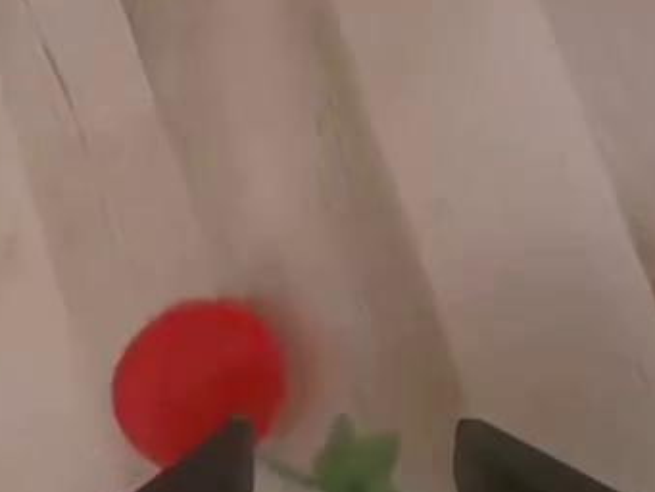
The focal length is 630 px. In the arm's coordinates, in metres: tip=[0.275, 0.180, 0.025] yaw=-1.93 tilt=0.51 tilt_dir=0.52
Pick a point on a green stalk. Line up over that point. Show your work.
Green stalk: pixel (358, 487)
Going straight down, the gripper lands at: (413, 409)
Gap right in the image ~ -0.012 m
Gap up in the image ~ -0.019 m
Image right, in the arm's axes = (cos(yaw), sin(yaw)) = (cos(-1.93), sin(-1.93)) = (-0.352, -0.936)
Image up, in the arm's axes = (-sin(yaw), cos(yaw)) = (0.936, -0.352)
Move = gap right * image right + gap up * image up = -0.012 * (-0.352, -0.936) + (-0.019) * (0.936, -0.352) = (-0.014, 0.018) m
Target = tip + move = (0.275, 0.180) + (-0.014, 0.018) = (0.261, 0.198) m
Length of the move = sqrt((-0.014)**2 + 0.018**2) = 0.023 m
Lined up to begin with (within 0.02 m)? 0.023 >= 0.02, so no
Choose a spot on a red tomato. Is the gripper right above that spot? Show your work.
Red tomato: pixel (198, 375)
Going straight down, the gripper lands at: (413, 409)
Gap right in the image ~ -0.042 m
Gap up in the image ~ 0.008 m
Image right, in the arm's axes = (cos(yaw), sin(yaw)) = (cos(-1.93), sin(-1.93)) = (-0.352, -0.936)
Image up, in the arm's axes = (-sin(yaw), cos(yaw)) = (0.936, -0.352)
Move = gap right * image right + gap up * image up = -0.042 * (-0.352, -0.936) + 0.008 * (0.936, -0.352) = (0.022, 0.036) m
Target = tip + move = (0.275, 0.180) + (0.022, 0.036) = (0.297, 0.216) m
Length of the move = sqrt(0.022**2 + 0.036**2) = 0.042 m
Lined up (within 0.02 m)? 0.042 >= 0.02, so no
